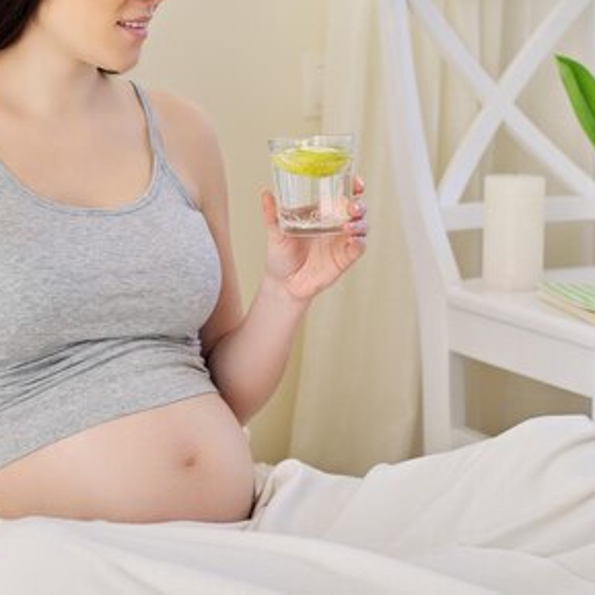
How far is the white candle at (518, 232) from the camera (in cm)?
214.1
